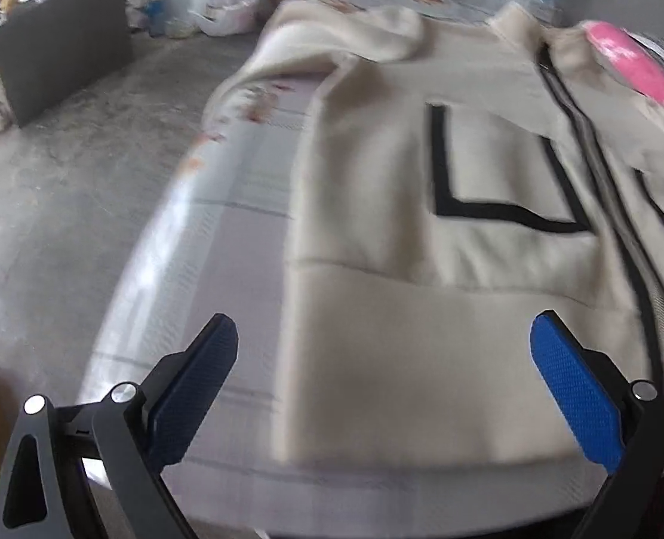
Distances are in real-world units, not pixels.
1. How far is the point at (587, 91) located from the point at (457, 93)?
Close to 211 mm.
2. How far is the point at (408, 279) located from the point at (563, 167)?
Close to 173 mm.
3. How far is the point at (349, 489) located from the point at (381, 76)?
Close to 280 mm.
